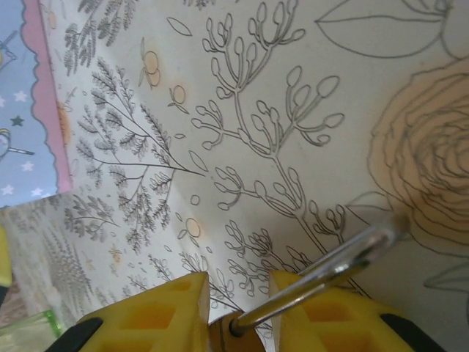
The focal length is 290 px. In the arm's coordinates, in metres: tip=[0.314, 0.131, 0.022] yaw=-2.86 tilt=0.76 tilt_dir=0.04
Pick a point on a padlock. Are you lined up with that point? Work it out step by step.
Padlock: pixel (330, 265)
Spot straight below the gripper: (262, 269)
Error right in the image ≈ 0.028 m
Error up in the image ≈ 0.017 m
Image right, in the arm's axes = (cos(yaw), sin(yaw)) = (cos(-2.86), sin(-2.86)) = (-0.961, -0.278)
Image up, in the arm's axes = (-sin(yaw), cos(yaw)) = (0.278, -0.961)
Move = error right * image right + error up * image up = 0.028 * (-0.961, -0.278) + 0.017 * (0.278, -0.961) = (-0.022, -0.024) m
New position = tip + move = (0.314, 0.131) + (-0.022, -0.024) = (0.292, 0.107) m
Distance to move = sqrt((-0.022)^2 + (-0.024)^2) = 0.033 m
Lined up (within 0.02 m)? 0.033 >= 0.02, so no
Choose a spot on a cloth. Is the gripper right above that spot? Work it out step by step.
Cloth: pixel (293, 95)
Spot straight below the gripper: (262, 269)
Error right in the image ≈ 0.011 m
Error up in the image ≈ 0.059 m
Image right, in the arm's axes = (cos(yaw), sin(yaw)) = (cos(-2.86), sin(-2.86)) = (-0.961, -0.278)
Image up, in the arm's axes = (-sin(yaw), cos(yaw)) = (0.278, -0.961)
Move = error right * image right + error up * image up = 0.011 * (-0.961, -0.278) + 0.059 * (0.278, -0.961) = (0.006, -0.060) m
New position = tip + move = (0.314, 0.131) + (0.006, -0.060) = (0.320, 0.071) m
Distance to move = sqrt(0.006^2 + (-0.060)^2) = 0.060 m
Lined up (within 0.02 m)? 0.060 >= 0.02, so no
